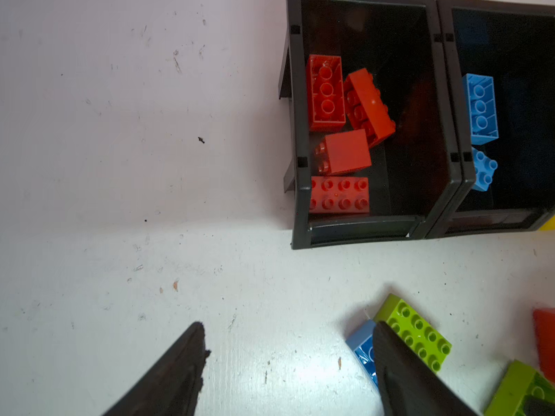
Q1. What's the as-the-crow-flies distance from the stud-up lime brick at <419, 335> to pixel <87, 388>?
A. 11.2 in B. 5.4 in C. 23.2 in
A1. A

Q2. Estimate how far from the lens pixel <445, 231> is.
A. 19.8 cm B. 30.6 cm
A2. A

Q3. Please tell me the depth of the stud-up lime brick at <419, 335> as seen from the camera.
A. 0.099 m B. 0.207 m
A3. B

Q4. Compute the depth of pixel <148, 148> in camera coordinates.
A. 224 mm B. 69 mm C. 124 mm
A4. A

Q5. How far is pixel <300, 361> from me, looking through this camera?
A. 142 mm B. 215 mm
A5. B

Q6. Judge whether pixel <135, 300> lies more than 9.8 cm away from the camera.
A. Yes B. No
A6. A

